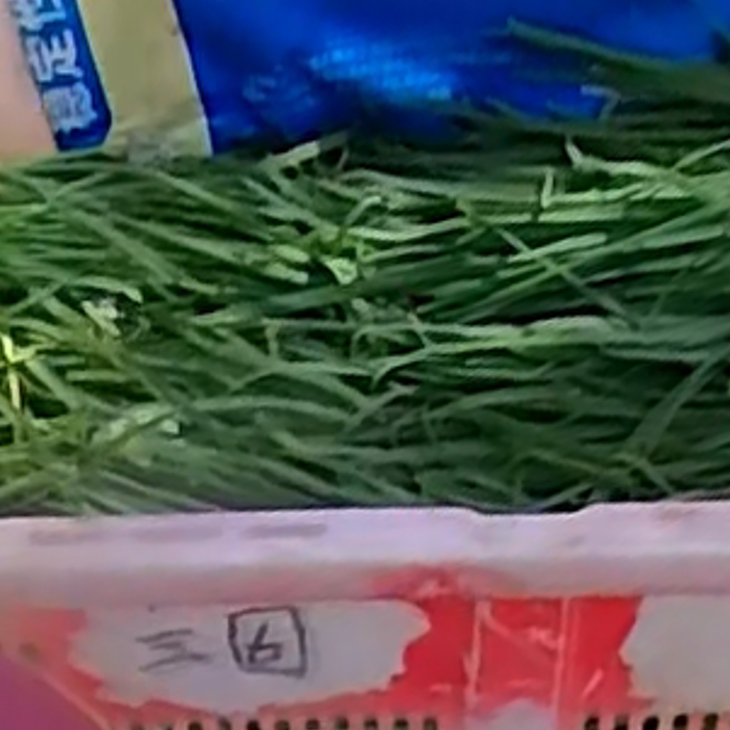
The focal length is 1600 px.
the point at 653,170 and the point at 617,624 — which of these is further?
the point at 653,170

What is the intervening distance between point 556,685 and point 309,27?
0.44 m

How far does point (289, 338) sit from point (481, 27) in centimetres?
20.9

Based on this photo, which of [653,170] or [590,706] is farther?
[653,170]

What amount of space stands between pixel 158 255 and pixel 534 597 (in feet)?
1.14

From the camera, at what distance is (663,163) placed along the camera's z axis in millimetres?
860

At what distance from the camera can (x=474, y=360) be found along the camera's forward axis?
76.7cm

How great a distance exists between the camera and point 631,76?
0.90m

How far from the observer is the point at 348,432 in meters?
0.74

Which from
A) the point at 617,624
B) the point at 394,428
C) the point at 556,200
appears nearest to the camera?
the point at 617,624

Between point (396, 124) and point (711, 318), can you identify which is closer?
point (711, 318)

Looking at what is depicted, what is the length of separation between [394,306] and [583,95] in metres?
0.19

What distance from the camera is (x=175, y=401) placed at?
0.76m

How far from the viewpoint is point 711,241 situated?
80.6 cm

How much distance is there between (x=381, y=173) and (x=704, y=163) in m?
0.17

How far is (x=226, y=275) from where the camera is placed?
0.80 m

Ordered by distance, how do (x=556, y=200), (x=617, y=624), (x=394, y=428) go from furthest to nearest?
(x=556, y=200)
(x=394, y=428)
(x=617, y=624)

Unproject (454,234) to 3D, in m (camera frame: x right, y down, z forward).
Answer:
(0.045, -0.065, 0.818)

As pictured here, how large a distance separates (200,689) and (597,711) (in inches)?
5.81

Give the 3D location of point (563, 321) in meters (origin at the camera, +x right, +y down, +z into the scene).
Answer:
(0.096, -0.021, 0.785)

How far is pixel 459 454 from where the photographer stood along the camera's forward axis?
0.73m

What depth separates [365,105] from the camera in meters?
0.90

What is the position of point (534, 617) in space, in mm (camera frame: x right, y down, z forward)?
(57, 85, 535)
